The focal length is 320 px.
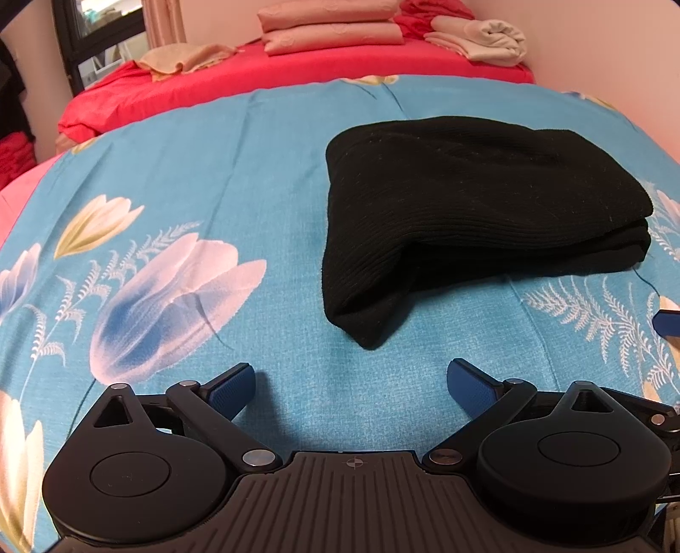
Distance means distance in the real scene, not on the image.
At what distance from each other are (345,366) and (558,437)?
11.4cm

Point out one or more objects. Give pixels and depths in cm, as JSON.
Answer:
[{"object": "red sheet", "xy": [322, 72], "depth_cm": 79.2}, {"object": "black ribbed pants", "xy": [475, 204], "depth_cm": 14.6}, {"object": "beige cloth", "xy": [186, 59], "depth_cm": 82.9}, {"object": "blue flowered bedspread", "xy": [238, 179], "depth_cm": 29.2}, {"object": "rolled pale towel", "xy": [493, 43], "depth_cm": 74.2}]

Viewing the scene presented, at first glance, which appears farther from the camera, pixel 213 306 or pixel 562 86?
pixel 562 86

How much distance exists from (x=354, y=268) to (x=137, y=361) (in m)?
0.148

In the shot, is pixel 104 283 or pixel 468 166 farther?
pixel 104 283

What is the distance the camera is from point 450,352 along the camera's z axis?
158mm

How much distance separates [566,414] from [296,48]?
111.5 cm

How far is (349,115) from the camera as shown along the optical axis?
38.0 cm

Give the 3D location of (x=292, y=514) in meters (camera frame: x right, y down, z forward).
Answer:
(-0.010, 0.040, 0.044)

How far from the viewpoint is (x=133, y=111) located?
28.53 inches

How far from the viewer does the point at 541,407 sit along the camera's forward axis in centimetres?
8.3

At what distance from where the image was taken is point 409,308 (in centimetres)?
17.8

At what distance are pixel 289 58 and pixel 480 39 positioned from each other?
2.091 feet

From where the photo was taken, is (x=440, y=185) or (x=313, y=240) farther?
(x=313, y=240)

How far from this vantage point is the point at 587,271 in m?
0.183

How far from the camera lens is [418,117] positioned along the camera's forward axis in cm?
35.9

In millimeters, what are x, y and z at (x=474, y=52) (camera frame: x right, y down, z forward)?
(411, -776, 778)

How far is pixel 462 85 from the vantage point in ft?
1.483
